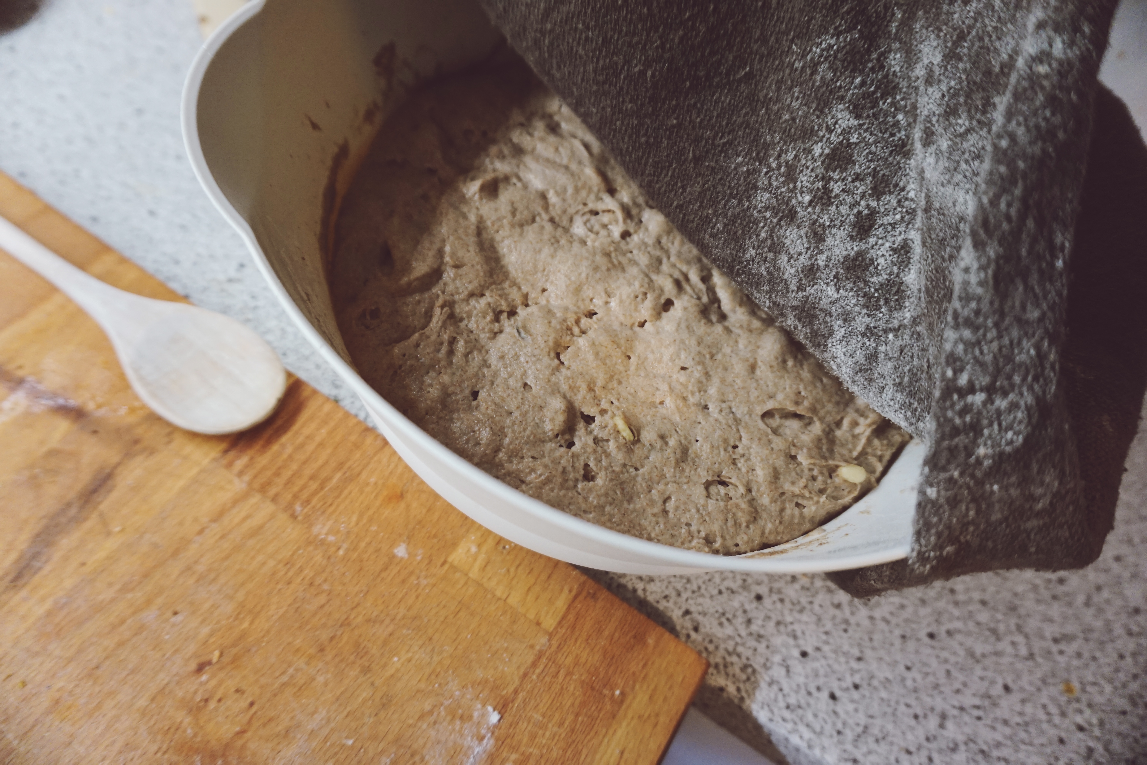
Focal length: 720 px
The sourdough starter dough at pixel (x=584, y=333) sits 0.25 m from the camera.
